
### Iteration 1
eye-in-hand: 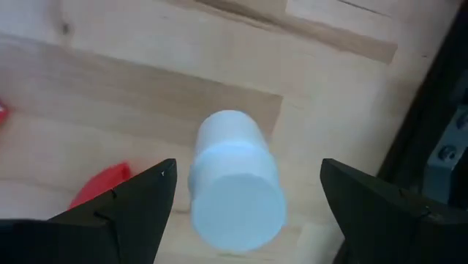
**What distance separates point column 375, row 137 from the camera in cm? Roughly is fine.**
About 16 cm

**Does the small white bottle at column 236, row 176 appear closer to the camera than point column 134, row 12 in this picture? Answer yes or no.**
Yes

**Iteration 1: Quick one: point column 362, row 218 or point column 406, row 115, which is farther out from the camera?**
Point column 406, row 115


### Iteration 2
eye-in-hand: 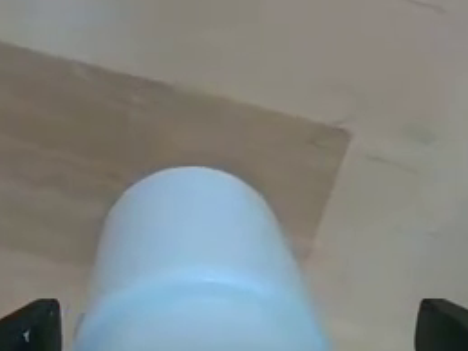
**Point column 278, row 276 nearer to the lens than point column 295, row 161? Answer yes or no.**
Yes

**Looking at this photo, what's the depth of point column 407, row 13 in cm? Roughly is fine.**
About 12 cm

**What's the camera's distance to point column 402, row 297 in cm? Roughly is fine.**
About 14 cm

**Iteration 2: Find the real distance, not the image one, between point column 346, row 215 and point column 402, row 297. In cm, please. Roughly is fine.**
About 3 cm


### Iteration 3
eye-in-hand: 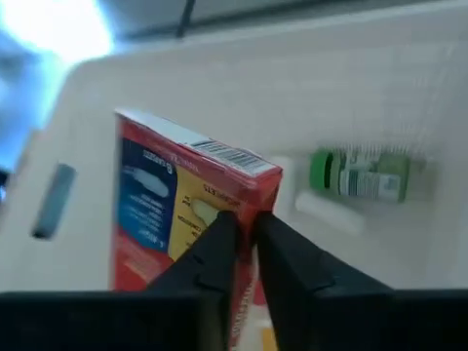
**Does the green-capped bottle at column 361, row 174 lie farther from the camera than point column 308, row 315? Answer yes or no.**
Yes

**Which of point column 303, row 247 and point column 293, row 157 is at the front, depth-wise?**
Point column 303, row 247

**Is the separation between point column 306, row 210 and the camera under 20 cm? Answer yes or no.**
No

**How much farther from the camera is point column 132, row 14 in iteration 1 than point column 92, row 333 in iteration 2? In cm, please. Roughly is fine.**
5 cm

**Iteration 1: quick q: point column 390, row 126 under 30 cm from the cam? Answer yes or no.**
Yes

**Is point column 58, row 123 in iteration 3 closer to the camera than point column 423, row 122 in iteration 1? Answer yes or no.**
No

